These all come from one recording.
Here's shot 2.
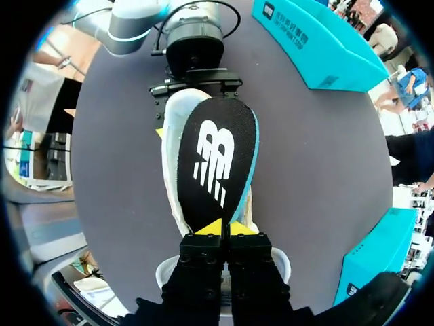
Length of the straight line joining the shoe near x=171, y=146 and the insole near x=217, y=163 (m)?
0.062
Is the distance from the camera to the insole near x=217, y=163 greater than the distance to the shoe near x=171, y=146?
No.
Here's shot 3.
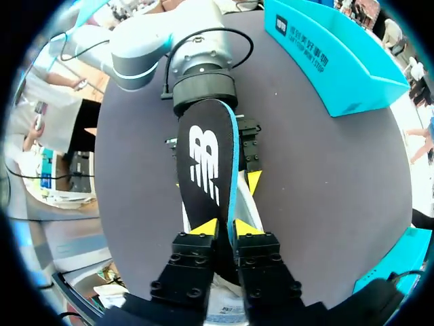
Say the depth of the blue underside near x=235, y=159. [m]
0.100
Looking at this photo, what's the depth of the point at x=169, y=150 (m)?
0.265
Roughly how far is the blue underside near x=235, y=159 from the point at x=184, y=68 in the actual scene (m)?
0.155
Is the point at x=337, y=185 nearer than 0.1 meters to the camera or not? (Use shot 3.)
No.
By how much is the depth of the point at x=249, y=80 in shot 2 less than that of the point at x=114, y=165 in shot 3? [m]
0.051
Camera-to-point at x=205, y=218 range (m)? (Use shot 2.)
0.116
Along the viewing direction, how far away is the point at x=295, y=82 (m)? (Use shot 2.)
0.243
